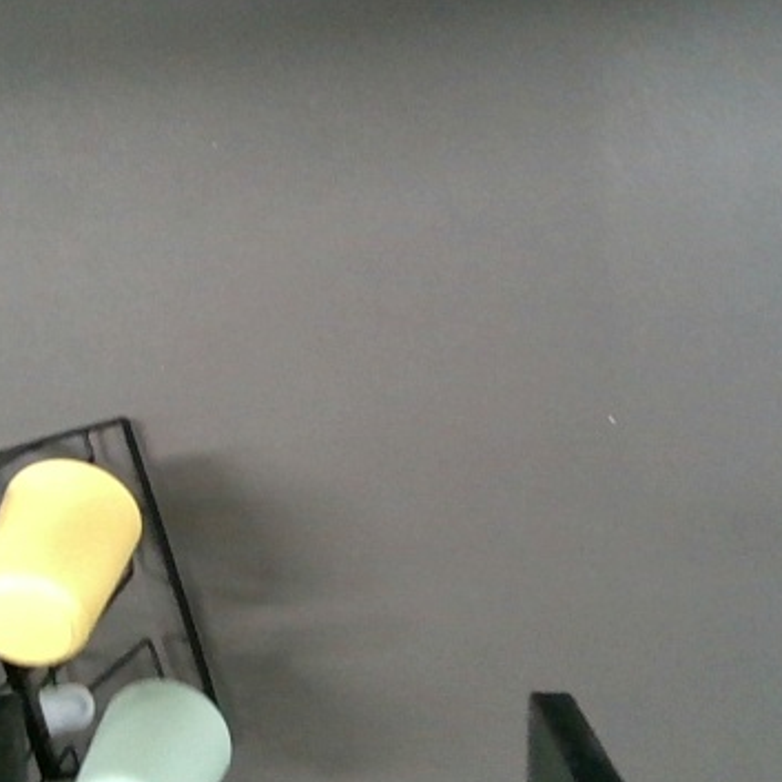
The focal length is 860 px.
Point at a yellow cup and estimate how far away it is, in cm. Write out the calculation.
Position in the image: (67, 530)
Opposite edges: (13, 662), (91, 466)
Size in the image = √((91 − 13)² + (662 − 466)²) = 211 px
True size ≈ 11.3 cm
Distance = focal length × true size ÷ size in the image = 860 × 11.3 ÷ 211 = 46.1 cm
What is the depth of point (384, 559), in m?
0.531
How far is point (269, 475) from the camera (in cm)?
52.8
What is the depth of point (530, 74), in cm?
46.6
